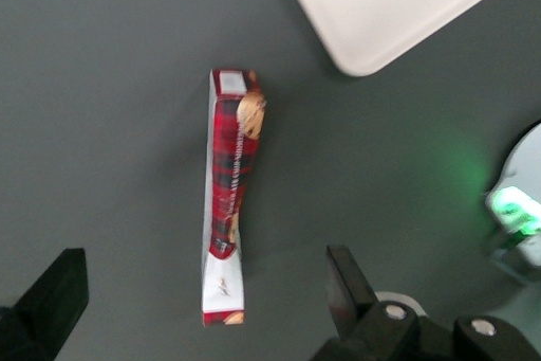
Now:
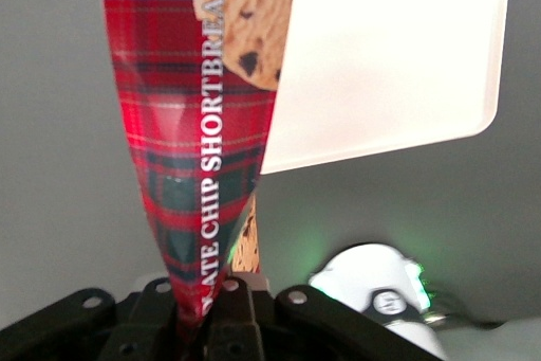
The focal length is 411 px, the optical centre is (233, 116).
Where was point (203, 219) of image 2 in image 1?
moved
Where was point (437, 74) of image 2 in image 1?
out of view
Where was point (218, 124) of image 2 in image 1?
moved
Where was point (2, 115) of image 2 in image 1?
out of view
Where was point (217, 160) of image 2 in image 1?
moved
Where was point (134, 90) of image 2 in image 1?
moved
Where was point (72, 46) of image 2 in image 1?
out of view
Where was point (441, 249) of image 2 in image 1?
out of view
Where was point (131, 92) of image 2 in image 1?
moved
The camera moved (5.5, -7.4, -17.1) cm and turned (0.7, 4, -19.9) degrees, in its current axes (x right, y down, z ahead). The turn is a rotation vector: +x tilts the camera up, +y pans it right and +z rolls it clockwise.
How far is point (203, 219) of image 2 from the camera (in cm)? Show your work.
Match in image 1: it moved, so can't triangulate
Depth: about 9.9 cm
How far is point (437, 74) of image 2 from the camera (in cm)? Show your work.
Match in image 1: out of view, so can't triangulate
Depth: about 55.9 cm
